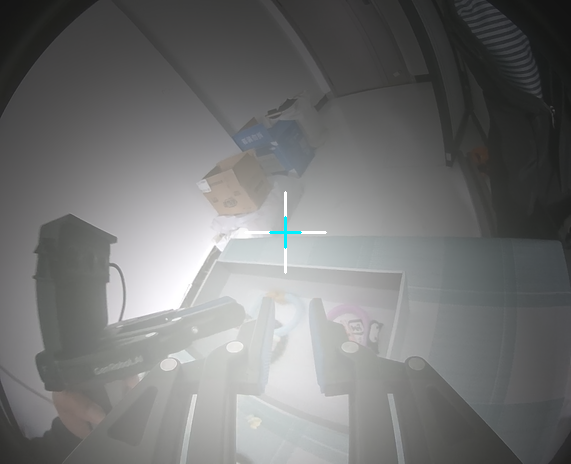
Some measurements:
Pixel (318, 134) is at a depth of 1293 mm.
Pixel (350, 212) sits 849 mm from the camera.
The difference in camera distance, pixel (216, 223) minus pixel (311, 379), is 880 mm.
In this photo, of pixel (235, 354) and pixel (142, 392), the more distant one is pixel (235, 354).
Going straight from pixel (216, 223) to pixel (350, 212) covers 633 mm.
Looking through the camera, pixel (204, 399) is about 49 mm away.
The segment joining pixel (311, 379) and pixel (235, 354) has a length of 115 mm.
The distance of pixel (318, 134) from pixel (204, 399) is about 1479 mm.
